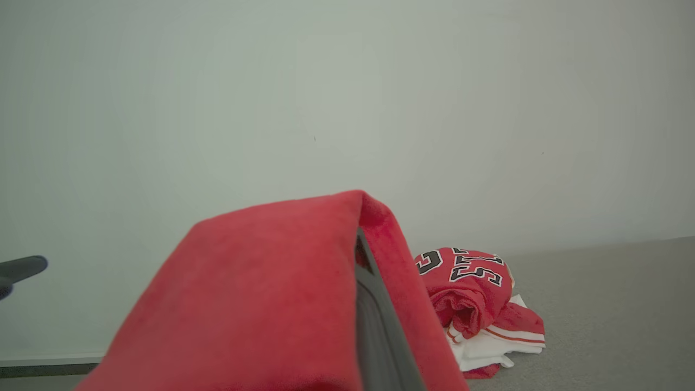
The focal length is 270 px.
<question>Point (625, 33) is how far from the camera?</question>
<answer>About 531 millimetres</answer>
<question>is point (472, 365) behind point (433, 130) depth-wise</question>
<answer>No</answer>
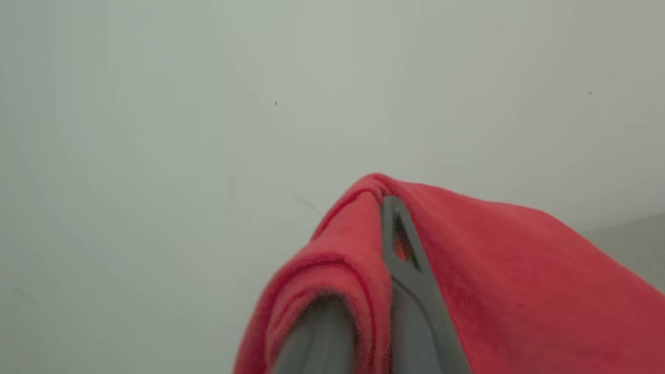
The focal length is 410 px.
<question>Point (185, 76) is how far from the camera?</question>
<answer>About 595 millimetres</answer>
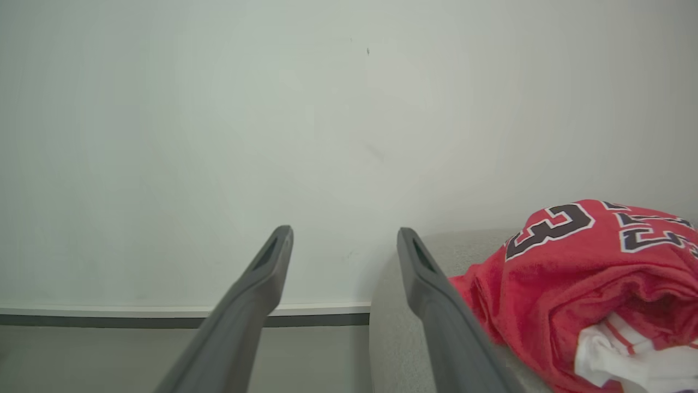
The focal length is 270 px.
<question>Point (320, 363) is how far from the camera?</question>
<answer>About 584 millimetres</answer>
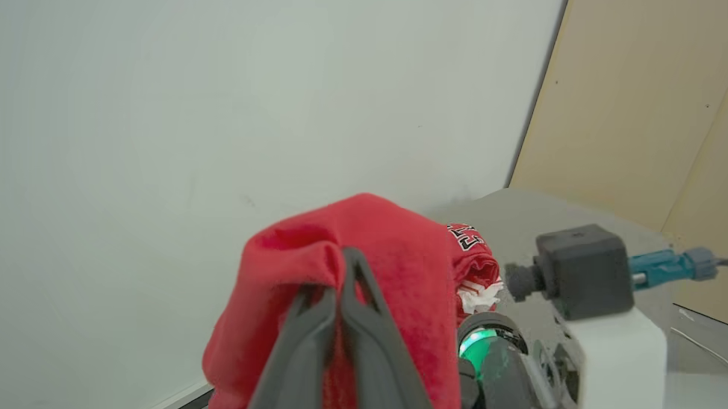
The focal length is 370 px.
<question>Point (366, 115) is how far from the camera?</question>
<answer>About 811 millimetres</answer>
